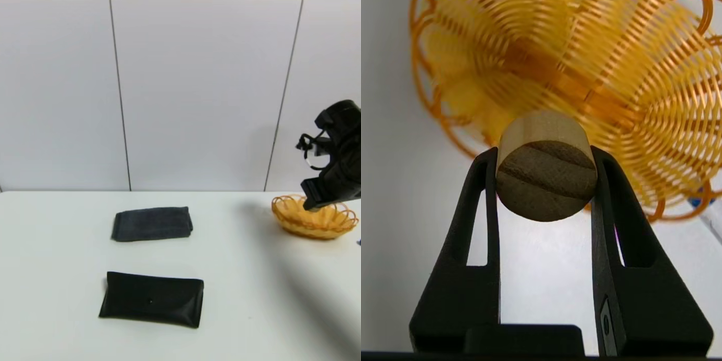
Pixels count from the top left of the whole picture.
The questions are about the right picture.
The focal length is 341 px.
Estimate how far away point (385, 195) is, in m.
0.209
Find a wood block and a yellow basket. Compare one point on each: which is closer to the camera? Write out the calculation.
Wood block: pixel (546, 180), depth: about 10.0 cm
Yellow basket: pixel (675, 116), depth: about 18.1 cm
Comparison: 10.0 < 18.1
Closer: wood block
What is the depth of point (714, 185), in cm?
21.9
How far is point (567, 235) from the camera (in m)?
0.224
